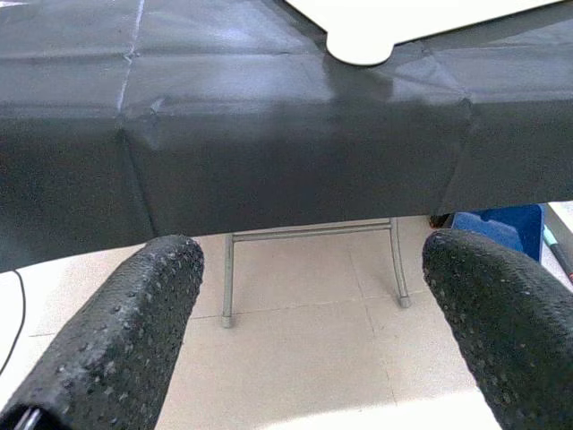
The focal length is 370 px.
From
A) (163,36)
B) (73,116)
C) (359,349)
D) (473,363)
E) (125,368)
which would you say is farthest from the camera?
(359,349)

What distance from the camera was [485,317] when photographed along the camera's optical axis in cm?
7.4

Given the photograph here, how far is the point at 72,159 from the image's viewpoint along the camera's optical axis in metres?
0.24

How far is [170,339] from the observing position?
78mm

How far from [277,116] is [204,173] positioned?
0.215ft

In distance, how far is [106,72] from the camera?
266mm

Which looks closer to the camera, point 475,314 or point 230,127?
point 475,314

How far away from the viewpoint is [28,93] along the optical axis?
245 mm

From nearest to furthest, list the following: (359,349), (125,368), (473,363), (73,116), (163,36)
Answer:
(125,368) → (473,363) → (73,116) → (163,36) → (359,349)

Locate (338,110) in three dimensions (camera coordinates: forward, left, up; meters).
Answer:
(0.261, -0.033, 0.074)

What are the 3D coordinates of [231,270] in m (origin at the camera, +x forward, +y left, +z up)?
(0.929, 0.151, -0.138)

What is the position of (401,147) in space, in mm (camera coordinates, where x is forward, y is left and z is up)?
(278, -82, 51)

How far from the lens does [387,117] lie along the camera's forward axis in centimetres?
26.5

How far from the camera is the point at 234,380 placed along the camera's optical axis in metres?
0.80

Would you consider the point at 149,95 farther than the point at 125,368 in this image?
Yes

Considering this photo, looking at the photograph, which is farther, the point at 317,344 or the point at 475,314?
the point at 317,344

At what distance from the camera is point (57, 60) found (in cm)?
27.2

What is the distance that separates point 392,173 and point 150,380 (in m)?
0.26

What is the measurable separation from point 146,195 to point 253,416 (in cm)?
65.2

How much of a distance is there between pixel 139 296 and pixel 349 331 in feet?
2.84

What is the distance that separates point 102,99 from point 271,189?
131mm

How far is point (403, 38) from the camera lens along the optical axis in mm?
295
